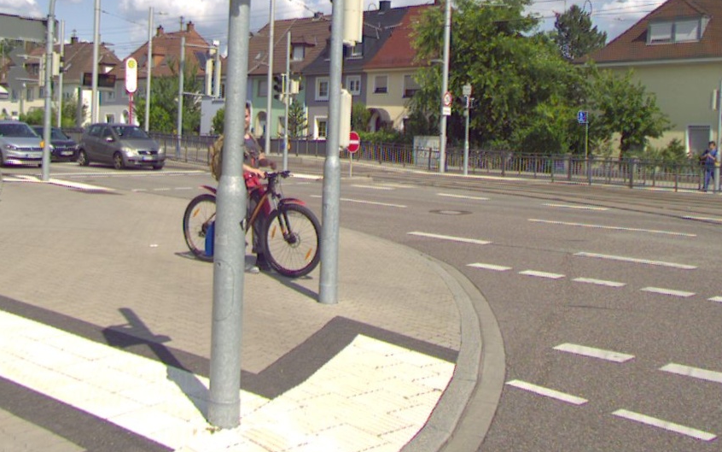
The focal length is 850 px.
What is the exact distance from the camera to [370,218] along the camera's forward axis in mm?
15324

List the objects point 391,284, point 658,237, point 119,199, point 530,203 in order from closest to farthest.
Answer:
point 391,284 → point 658,237 → point 119,199 → point 530,203

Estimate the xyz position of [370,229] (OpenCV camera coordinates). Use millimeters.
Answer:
(120, 49, 13863)

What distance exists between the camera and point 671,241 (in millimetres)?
13100

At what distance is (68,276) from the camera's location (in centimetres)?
787

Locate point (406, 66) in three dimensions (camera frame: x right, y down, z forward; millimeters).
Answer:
(2980, -10321, 57137)

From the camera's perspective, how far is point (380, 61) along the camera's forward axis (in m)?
59.0

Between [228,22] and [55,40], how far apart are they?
18547mm

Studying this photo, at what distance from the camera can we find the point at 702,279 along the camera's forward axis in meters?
9.81

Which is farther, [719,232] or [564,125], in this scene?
[564,125]

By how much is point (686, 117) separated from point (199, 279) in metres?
43.0

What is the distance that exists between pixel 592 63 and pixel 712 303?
43.6 metres

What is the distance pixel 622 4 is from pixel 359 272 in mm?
19270

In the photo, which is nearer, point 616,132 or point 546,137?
point 546,137

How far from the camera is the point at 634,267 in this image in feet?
34.3

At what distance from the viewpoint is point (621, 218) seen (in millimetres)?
16384

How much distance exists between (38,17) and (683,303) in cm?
1757

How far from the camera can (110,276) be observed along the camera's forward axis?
793cm

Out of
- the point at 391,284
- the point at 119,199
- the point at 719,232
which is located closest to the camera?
the point at 391,284

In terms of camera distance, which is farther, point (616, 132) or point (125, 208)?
point (616, 132)

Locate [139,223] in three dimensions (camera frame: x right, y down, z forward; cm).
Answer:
(-330, -3, 1234)

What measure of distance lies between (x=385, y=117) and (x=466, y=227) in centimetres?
4465

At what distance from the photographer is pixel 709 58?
45252 millimetres
